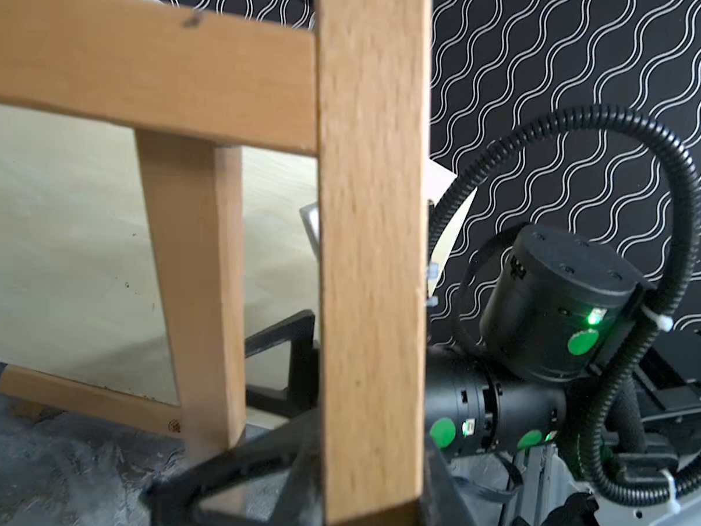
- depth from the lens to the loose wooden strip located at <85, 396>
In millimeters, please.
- approx. 354 mm
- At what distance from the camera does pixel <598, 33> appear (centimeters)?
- approx. 55.7 cm
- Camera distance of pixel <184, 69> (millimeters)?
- approx. 71 mm
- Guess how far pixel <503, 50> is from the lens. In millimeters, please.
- approx. 638 mm
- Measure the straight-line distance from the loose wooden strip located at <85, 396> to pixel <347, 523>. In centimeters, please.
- approx. 36.3 cm
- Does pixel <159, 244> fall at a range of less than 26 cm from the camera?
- yes
